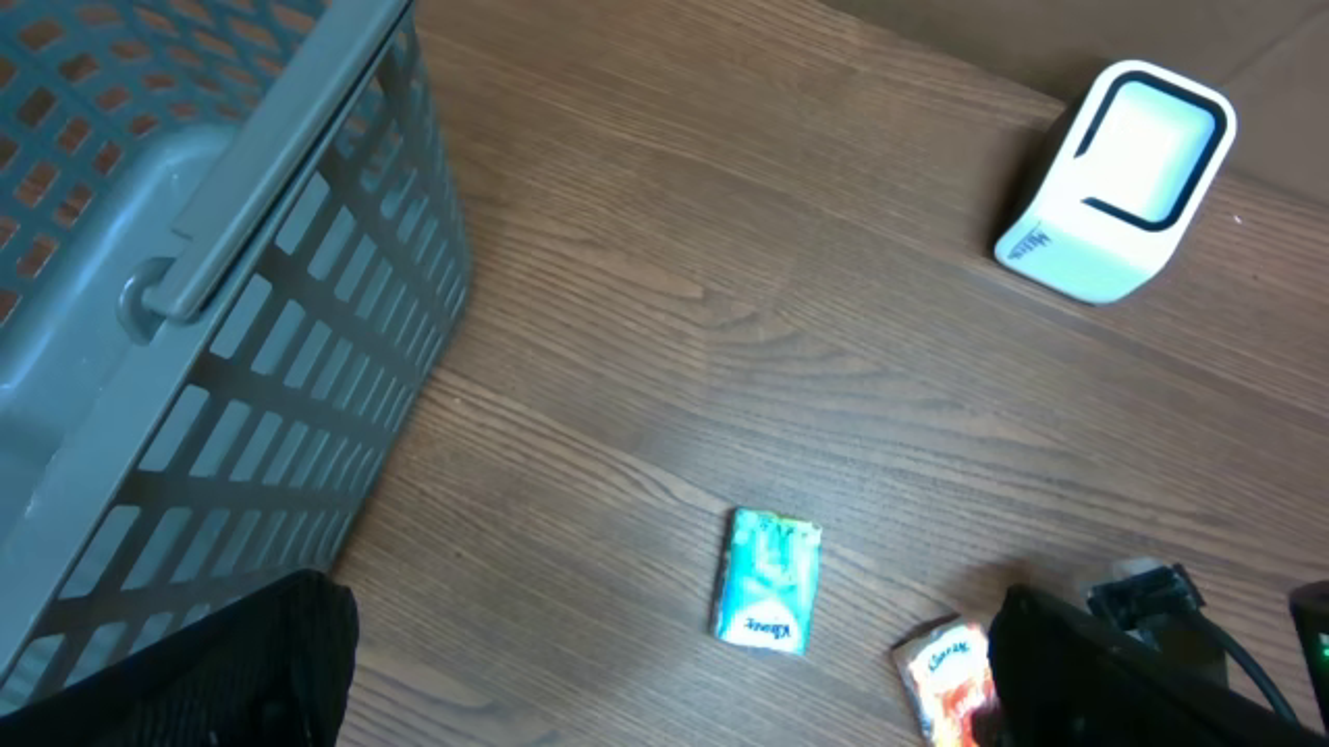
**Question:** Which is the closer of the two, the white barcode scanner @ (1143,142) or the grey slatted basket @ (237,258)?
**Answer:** The grey slatted basket

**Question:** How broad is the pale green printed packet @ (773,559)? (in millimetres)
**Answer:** 53 millimetres

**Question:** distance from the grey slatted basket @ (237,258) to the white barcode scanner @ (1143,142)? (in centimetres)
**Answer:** 47.9 centimetres

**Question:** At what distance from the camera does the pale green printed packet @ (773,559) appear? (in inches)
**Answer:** 15.2 inches

